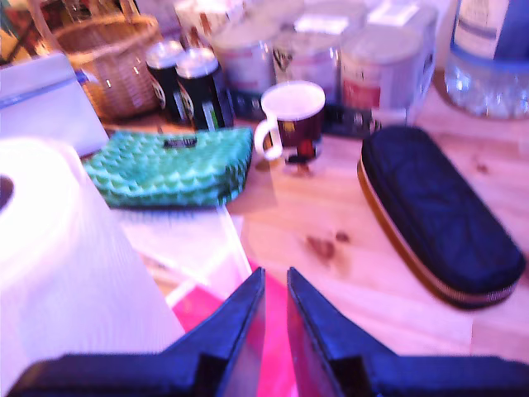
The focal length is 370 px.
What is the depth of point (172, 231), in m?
0.45
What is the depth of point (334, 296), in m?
0.36
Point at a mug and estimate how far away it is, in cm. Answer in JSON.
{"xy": [293, 103], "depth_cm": 47.8}
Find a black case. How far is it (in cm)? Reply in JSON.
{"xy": [456, 246], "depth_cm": 33.1}
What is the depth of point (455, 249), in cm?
33.0
